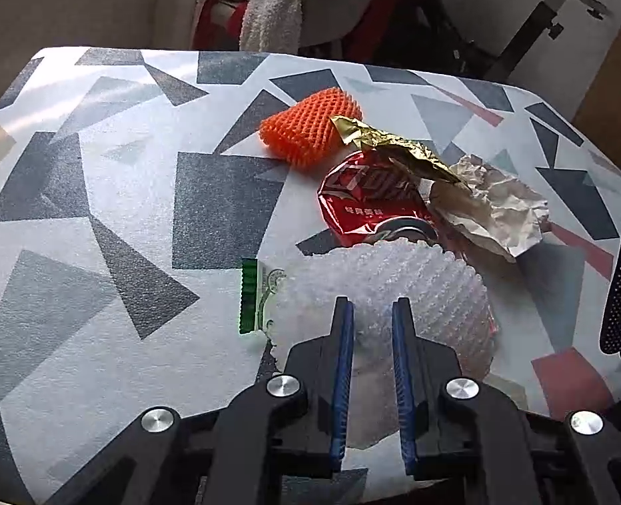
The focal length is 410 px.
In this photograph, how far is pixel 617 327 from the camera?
0.688 ft

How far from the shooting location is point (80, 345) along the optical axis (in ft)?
0.81

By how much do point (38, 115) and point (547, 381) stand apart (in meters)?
0.58

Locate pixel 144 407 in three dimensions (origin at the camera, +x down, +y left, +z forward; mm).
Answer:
(99, 106, 231)

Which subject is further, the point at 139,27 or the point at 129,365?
the point at 139,27

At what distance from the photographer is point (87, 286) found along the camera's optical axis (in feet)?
0.91

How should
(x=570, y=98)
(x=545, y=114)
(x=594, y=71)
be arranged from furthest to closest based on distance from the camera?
1. (x=570, y=98)
2. (x=594, y=71)
3. (x=545, y=114)

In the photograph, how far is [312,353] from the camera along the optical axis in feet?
0.32

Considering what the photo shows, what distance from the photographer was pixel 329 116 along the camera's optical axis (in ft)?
1.34

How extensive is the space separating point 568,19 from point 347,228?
4.059 ft

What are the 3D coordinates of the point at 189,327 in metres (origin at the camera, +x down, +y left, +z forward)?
(0.053, 0.084, 0.274)

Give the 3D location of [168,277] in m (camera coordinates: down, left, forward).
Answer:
(0.021, 0.107, 0.297)

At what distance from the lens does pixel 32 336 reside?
0.788ft

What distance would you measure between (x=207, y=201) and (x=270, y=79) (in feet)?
0.84

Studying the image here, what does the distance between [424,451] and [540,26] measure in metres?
1.24

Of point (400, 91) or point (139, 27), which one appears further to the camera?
point (139, 27)

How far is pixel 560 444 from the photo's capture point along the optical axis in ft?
0.20

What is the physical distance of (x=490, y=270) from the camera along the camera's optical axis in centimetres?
35.1

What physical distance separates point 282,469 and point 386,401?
0.235 feet

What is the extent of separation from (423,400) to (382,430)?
7.1 cm

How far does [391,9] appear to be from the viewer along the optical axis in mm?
964

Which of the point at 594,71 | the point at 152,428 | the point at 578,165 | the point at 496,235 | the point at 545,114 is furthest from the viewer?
the point at 594,71

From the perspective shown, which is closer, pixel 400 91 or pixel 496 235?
pixel 496 235
